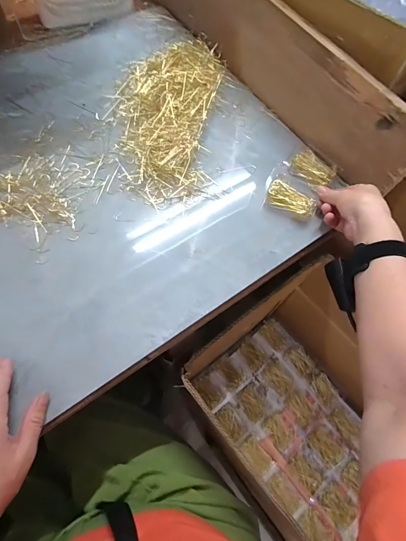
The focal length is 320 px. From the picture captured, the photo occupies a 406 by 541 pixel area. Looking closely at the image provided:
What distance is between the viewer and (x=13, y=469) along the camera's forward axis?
30.5 centimetres

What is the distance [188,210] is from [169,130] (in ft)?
0.426

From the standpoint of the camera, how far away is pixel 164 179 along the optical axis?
1.581 ft

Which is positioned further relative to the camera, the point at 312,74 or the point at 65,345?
the point at 312,74

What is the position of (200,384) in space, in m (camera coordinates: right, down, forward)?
(-0.006, 0.263, 0.735)

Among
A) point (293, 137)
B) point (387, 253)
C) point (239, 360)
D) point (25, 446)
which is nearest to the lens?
point (25, 446)

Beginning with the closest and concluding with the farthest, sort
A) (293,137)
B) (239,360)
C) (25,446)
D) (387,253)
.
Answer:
1. (25,446)
2. (387,253)
3. (293,137)
4. (239,360)

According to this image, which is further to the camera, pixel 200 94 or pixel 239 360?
pixel 239 360

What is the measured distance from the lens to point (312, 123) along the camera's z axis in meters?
0.537

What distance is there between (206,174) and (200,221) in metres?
0.085

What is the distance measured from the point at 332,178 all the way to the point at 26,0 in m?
0.761

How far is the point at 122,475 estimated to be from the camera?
1.503 feet

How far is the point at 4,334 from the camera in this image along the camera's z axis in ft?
1.249

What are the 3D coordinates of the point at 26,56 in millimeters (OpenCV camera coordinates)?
(-321, -388, 581)

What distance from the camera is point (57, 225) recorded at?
446 mm

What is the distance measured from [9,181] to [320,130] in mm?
491

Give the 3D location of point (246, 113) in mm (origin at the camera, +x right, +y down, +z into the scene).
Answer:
(78, -284, 580)

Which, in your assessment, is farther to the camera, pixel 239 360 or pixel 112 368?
pixel 239 360

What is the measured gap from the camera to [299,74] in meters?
0.510

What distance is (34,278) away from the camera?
40.6cm

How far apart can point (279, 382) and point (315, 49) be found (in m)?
0.664

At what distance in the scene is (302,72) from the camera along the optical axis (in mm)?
504

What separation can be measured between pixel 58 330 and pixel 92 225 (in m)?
0.152
